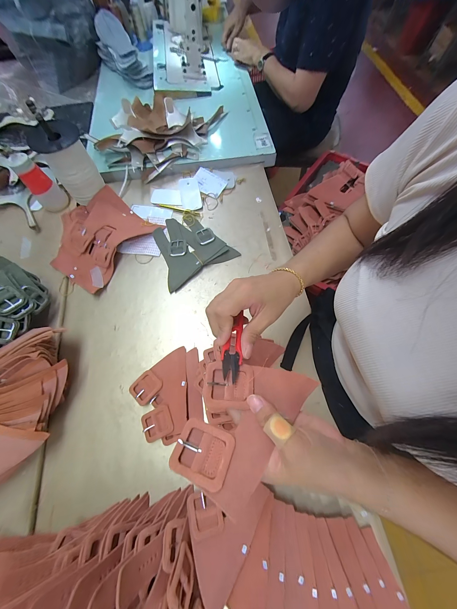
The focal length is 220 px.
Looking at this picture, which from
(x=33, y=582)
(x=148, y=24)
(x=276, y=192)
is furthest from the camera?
(x=276, y=192)

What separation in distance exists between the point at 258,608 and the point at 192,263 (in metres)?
0.54

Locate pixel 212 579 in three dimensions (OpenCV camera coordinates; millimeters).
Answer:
(-20, 352, 284)

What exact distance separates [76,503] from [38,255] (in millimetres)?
528

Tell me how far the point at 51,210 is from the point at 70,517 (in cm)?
67.2

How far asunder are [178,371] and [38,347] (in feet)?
0.72

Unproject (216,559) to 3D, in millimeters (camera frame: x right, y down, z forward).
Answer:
(-16, 337, 294)

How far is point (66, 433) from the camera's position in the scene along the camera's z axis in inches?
15.56

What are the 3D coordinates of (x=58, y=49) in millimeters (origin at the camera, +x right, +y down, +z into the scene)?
(-545, -820, 713)

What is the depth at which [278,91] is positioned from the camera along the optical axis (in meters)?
0.75

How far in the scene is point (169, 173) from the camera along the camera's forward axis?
0.61 meters

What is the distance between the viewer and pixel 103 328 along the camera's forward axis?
460 mm

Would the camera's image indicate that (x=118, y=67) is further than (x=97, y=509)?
Yes

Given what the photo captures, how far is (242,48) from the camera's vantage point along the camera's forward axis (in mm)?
757

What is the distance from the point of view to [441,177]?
178 millimetres

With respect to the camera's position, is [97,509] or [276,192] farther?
[276,192]

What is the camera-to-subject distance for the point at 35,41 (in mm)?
690

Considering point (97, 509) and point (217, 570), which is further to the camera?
point (97, 509)

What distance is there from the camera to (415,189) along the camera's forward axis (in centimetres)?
19.8

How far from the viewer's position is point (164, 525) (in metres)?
0.30

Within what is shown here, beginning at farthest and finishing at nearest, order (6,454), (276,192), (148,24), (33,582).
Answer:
(276,192)
(148,24)
(6,454)
(33,582)

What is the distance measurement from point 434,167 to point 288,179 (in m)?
1.55

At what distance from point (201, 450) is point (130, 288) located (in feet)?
1.28
